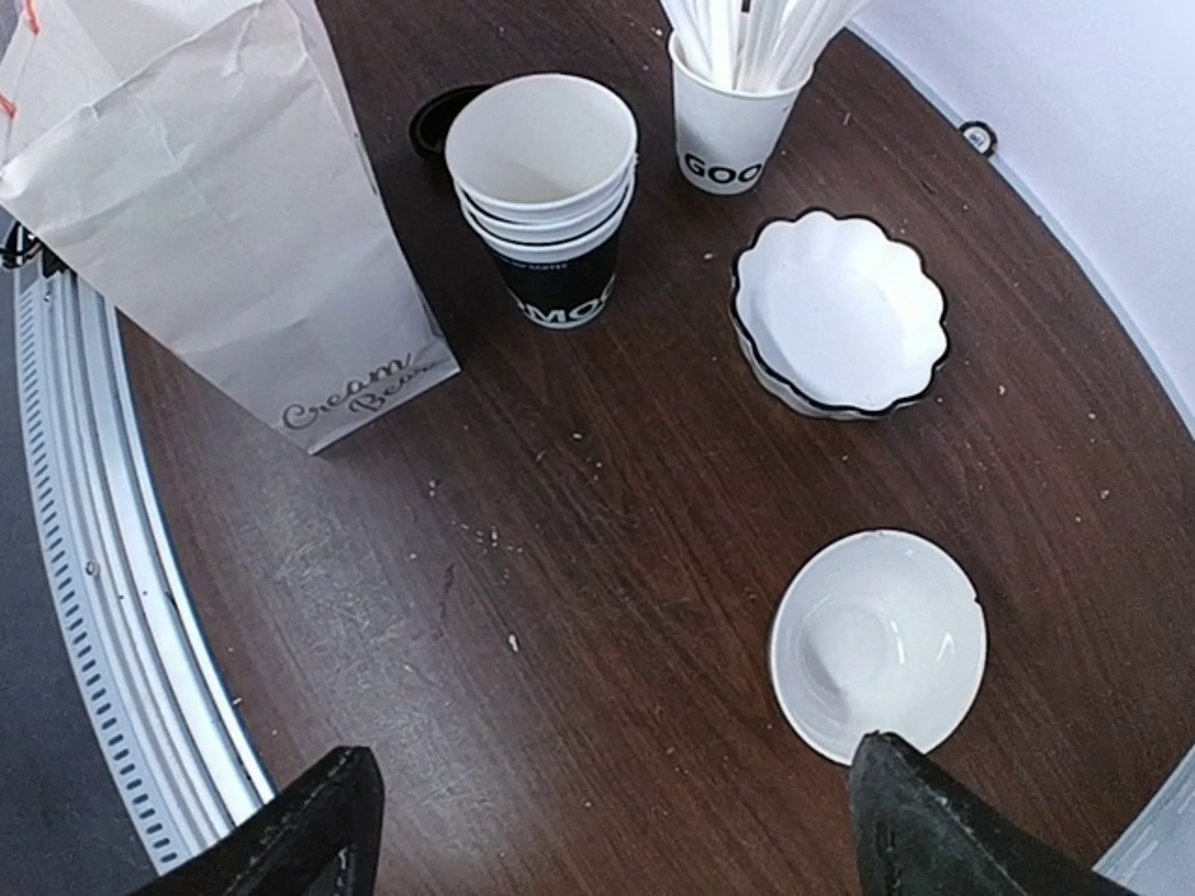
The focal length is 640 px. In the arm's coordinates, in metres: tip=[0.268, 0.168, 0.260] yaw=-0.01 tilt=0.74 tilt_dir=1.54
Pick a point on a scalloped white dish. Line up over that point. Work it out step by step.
Scalloped white dish: at (841, 312)
Going straight down, the gripper lands at: (611, 691)
Error right in the picture ≈ 0.153 m
Error up in the picture ≈ 0.224 m
Picture right, in the arm's axes = (cos(yaw), sin(yaw)) = (cos(-0.01), sin(-0.01)) = (1.000, -0.010)
Picture up, in the arm's axes = (-sin(yaw), cos(yaw)) = (0.010, 1.000)
Move = error right × picture right + error up × picture up = 0.153 × (1.000, -0.010) + 0.224 × (0.010, 1.000) = (0.155, 0.222) m
Goal = tip + move = (0.268, 0.168) + (0.155, 0.222) = (0.423, 0.390) m
Length of the move = √(0.155² + 0.222²) = 0.271 m
Lined up before moving (within 0.02 m)? 0.271 ≥ 0.02, so no
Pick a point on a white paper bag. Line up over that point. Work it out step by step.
White paper bag: at (183, 159)
Going straight down, the gripper lands at: (611, 691)
Error right in the picture ≈ -0.132 m
Error up in the picture ≈ 0.159 m
Picture right, in the arm's axes = (cos(yaw), sin(yaw)) = (cos(-0.01), sin(-0.01)) = (1.000, -0.010)
Picture up, in the arm's axes = (-sin(yaw), cos(yaw)) = (0.010, 1.000)
Move = error right × picture right + error up × picture up = -0.132 × (1.000, -0.010) + 0.159 × (0.010, 1.000) = (-0.130, 0.160) m
Goal = tip + move = (0.268, 0.168) + (-0.130, 0.160) = (0.138, 0.328) m
Length of the move = √((-0.130)² + 0.160²) = 0.206 m
Lined up before moving (within 0.02 m)? 0.206 ≥ 0.02, so no
